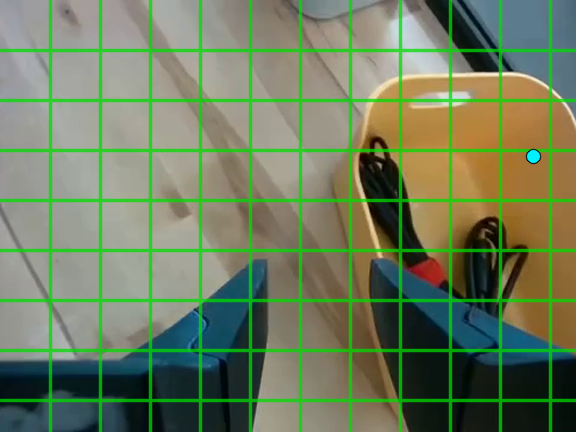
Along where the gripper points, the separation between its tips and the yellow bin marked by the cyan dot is 6 inches.
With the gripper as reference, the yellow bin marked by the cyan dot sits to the right.
